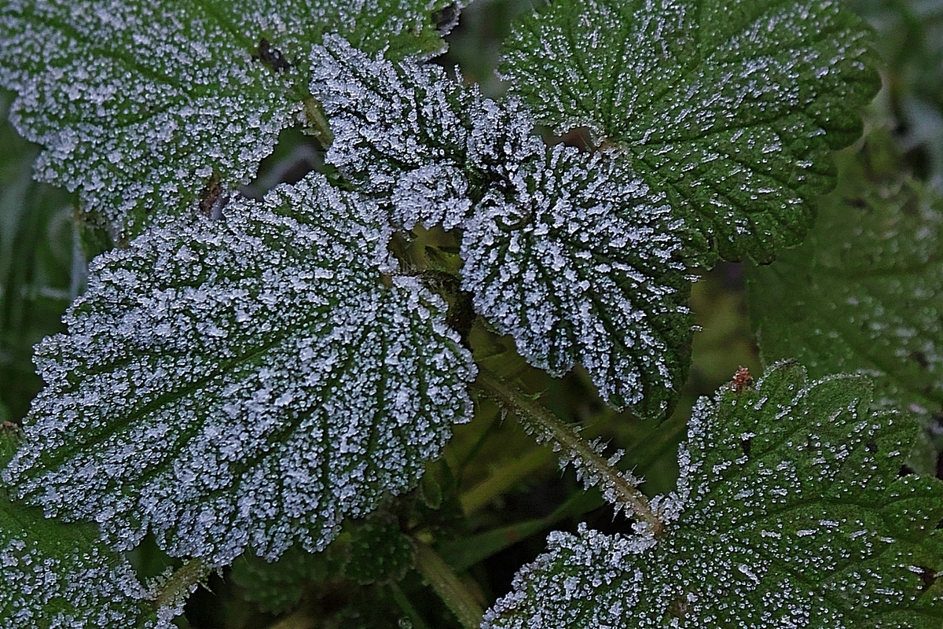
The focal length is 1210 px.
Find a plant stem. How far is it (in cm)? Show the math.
Pixel: (566, 443)
Edges: (478, 372), (663, 526)
Span in the image = sqrt((663 - 478)**2 + (526 - 372)**2) = 241 px
Physical span ~ 2.7 cm
Distance = focal length * physical span / span in the image = 1210 * 2.7 / 241 = 13.6 cm
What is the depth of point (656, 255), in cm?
13.1
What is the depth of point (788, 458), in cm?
13.2
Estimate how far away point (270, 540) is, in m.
0.126
